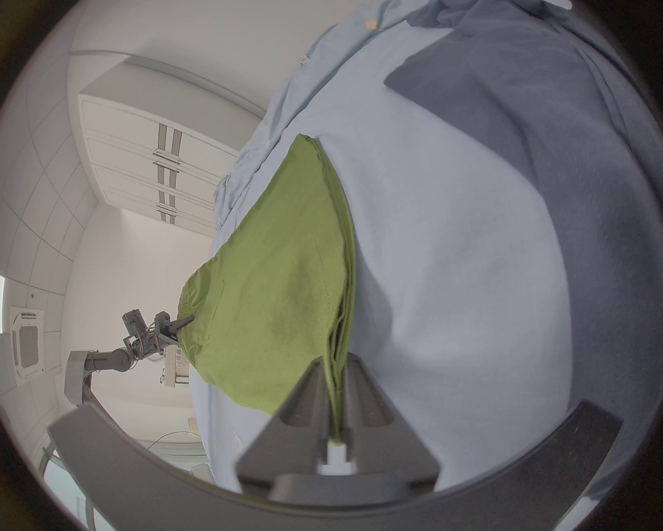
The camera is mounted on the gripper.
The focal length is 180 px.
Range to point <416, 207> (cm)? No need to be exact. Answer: Roughly 8 cm.
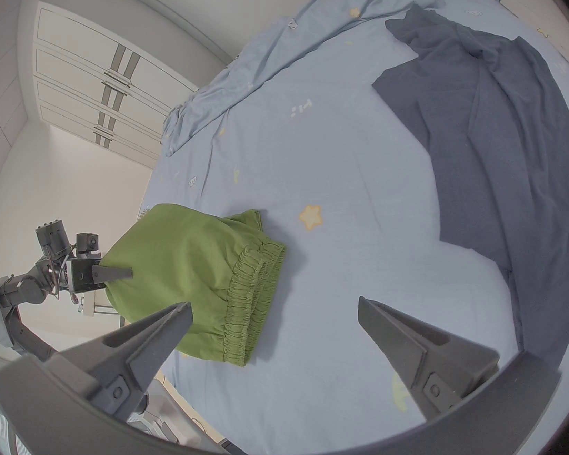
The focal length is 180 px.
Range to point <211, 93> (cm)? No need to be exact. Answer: Roughly 56 cm.
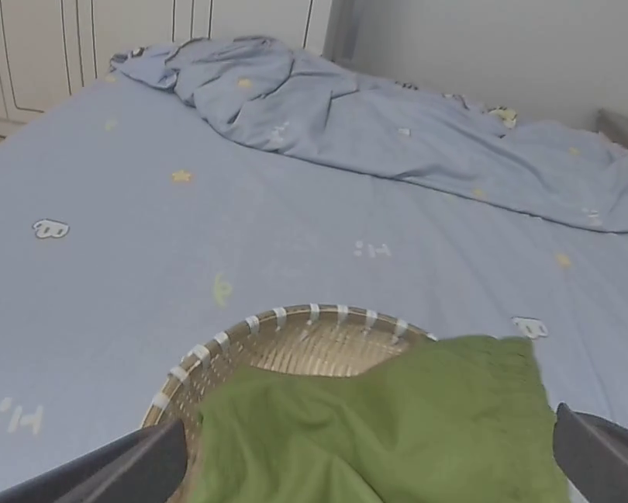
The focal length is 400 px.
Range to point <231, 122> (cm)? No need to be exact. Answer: Roughly 69 cm.
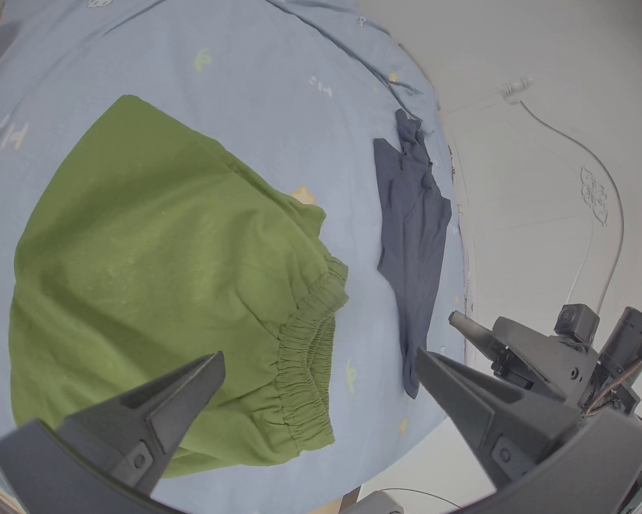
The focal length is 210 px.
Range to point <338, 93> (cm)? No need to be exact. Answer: Roughly 33 cm.
